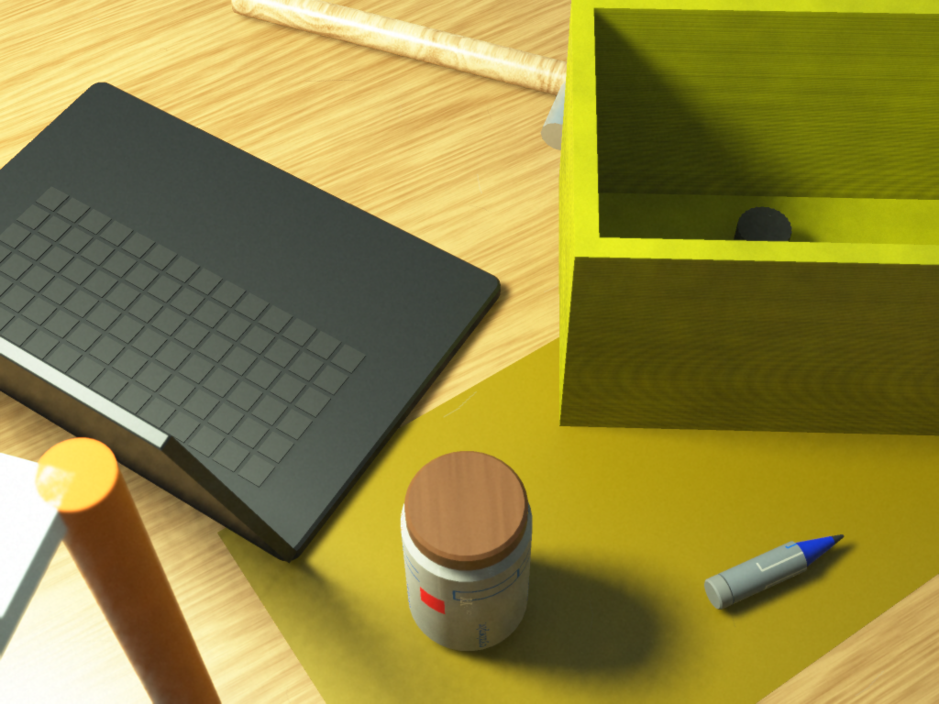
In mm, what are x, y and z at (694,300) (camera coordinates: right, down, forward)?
(121, -28, 752)

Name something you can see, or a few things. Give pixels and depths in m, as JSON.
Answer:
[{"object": "hammer", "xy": [422, 47], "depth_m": 1.024}, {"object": "marker", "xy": [765, 570], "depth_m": 0.789}]

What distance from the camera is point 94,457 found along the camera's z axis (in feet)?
1.015

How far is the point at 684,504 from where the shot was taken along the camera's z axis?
2.735 ft

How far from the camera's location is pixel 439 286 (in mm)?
911

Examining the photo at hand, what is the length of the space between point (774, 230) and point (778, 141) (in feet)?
0.197

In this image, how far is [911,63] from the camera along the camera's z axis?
0.857 m

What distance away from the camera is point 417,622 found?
30.75 inches

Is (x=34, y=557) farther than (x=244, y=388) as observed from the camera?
No

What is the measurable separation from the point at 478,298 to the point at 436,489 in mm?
224

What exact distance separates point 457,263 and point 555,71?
0.179 m

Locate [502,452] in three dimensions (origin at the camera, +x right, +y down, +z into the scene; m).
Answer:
(0.020, 0.061, 0.855)

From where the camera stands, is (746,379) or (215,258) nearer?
(746,379)

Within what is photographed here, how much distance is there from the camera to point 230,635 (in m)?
0.790

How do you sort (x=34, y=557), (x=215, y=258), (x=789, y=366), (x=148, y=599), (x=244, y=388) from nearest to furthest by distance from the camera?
(x=34, y=557) < (x=148, y=599) < (x=789, y=366) < (x=244, y=388) < (x=215, y=258)

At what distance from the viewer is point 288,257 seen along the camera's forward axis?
92.5 cm

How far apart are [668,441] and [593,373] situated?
78 millimetres

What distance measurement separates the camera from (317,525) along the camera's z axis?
0.817 meters
